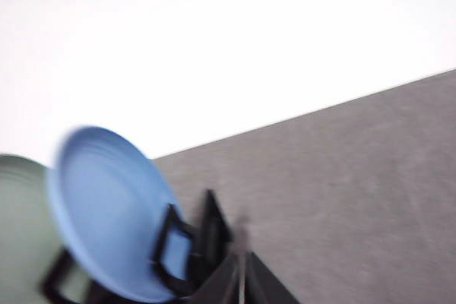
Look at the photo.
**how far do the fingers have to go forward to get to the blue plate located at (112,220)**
about 21.8 centimeters

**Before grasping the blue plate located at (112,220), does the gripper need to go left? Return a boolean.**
true

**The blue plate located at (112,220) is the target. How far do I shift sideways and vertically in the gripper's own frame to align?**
left: 13.4 centimeters, down: 9.7 centimeters

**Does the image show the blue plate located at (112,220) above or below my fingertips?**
above

